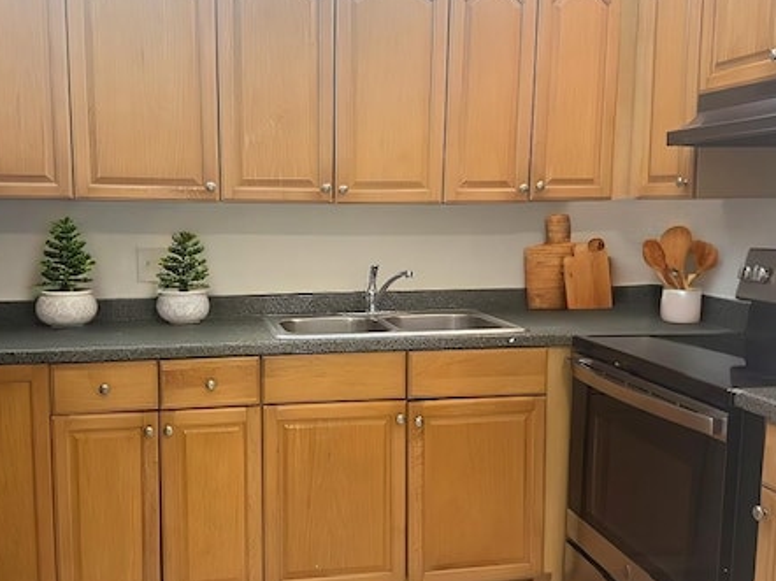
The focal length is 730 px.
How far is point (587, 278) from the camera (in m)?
2.71
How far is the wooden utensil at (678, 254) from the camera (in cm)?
265.6
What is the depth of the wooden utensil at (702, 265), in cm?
263.5
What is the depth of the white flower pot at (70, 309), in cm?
238.9
